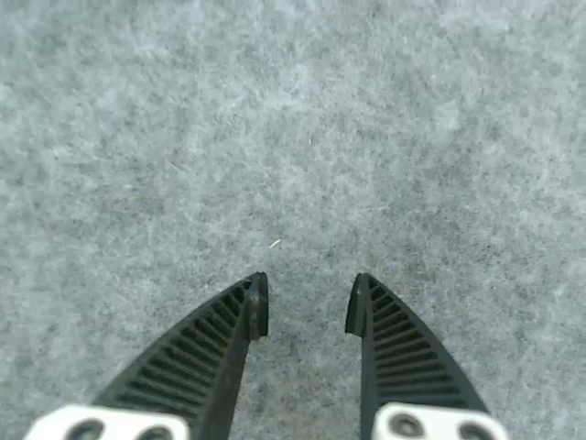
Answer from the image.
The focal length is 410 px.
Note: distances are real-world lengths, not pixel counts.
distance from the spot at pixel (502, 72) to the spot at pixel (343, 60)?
About 62 mm
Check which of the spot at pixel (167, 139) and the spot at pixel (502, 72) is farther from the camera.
The spot at pixel (502, 72)
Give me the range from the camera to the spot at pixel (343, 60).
About 141 mm
